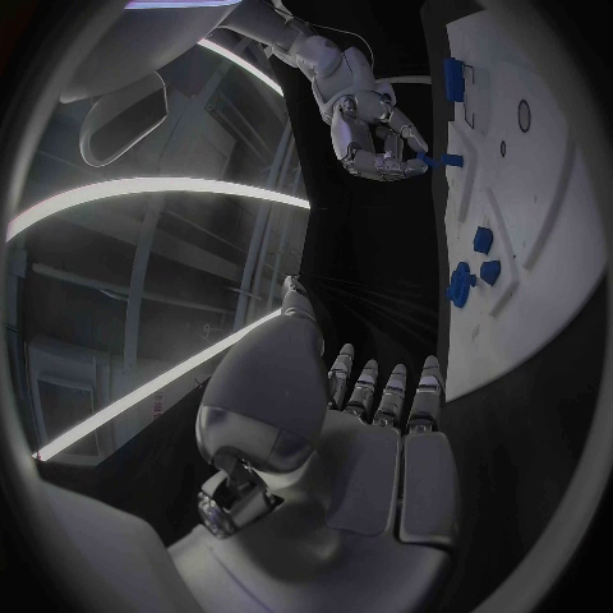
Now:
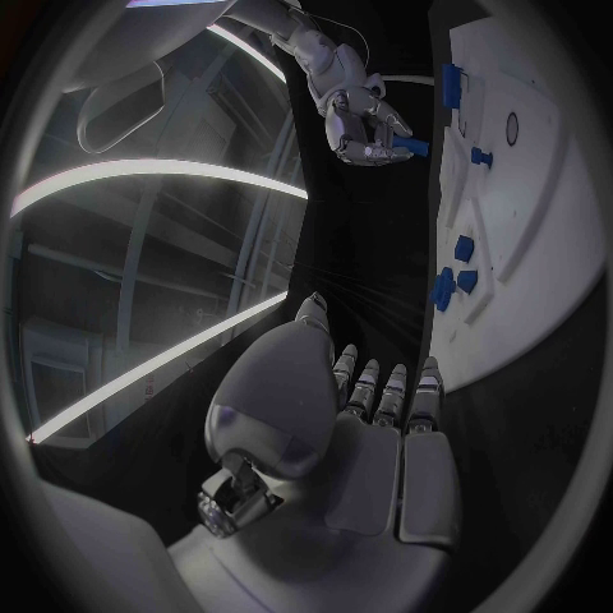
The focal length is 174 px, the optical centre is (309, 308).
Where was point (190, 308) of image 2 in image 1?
[197, 324]
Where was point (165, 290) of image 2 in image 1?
[171, 307]
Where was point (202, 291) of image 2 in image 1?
[208, 307]
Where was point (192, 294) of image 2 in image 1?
[198, 310]
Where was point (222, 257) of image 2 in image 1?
[227, 271]
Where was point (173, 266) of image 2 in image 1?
[178, 282]
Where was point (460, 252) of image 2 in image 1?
[480, 243]
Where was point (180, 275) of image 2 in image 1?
[186, 291]
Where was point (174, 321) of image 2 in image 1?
[181, 337]
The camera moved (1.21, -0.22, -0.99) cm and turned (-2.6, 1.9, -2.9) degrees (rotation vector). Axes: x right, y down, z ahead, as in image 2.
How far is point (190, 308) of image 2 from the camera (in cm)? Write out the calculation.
Match in image 1: (197, 324)
Lens distortion: too large to triangulate
Depth by eye ≈ 195.4 cm
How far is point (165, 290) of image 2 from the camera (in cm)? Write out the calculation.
Match in image 1: (171, 307)
Lens distortion: too large to triangulate
Depth by eye ≈ 163.4 cm
